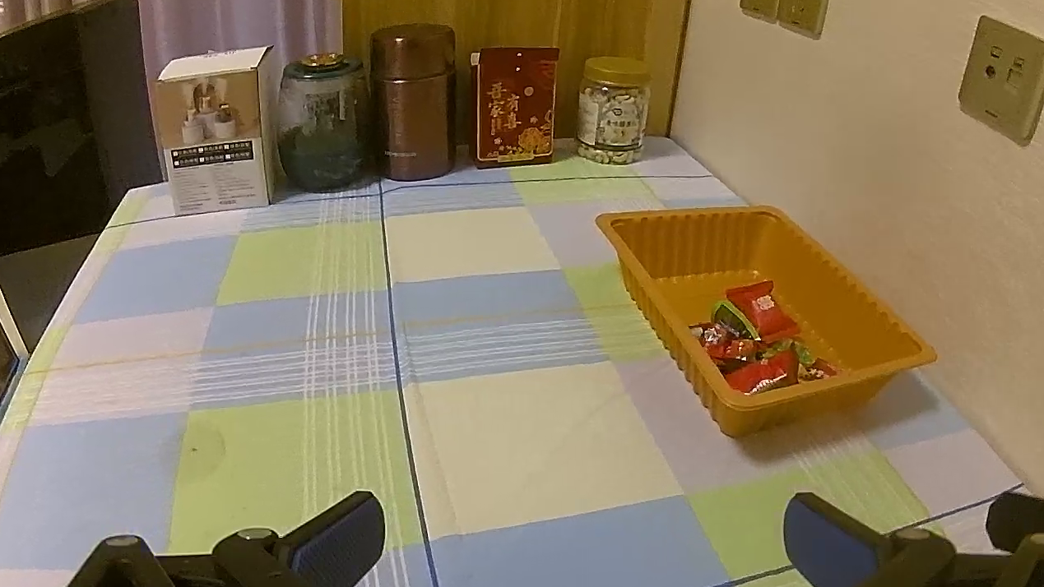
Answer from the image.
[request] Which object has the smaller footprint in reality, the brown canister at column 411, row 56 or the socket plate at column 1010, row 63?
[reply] the socket plate
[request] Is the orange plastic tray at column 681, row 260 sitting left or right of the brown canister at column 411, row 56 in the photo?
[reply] right
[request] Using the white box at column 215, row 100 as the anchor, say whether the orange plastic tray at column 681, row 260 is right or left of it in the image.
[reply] right
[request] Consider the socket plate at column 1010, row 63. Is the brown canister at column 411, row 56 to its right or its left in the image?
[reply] left
